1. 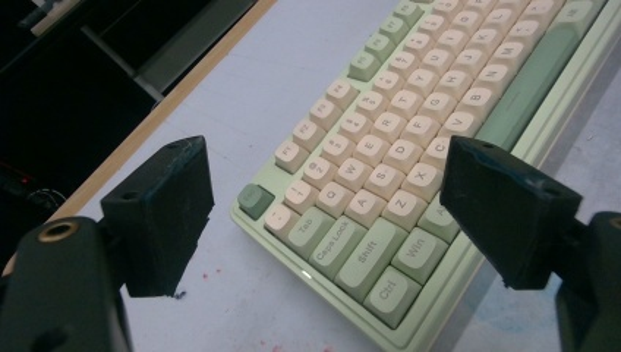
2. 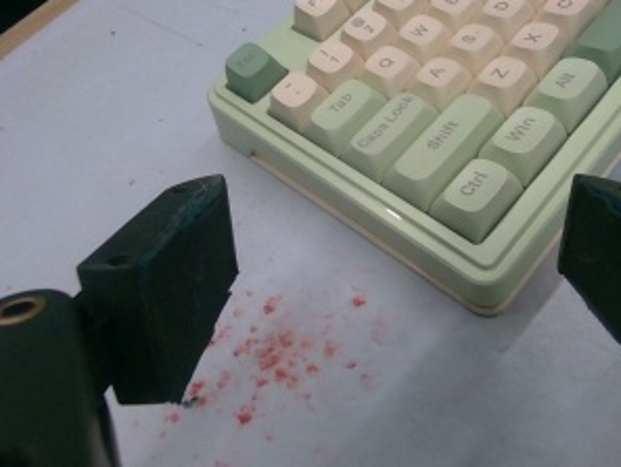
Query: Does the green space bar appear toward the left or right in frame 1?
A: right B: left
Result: A: right
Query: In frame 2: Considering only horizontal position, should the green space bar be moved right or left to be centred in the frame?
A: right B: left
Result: B: left
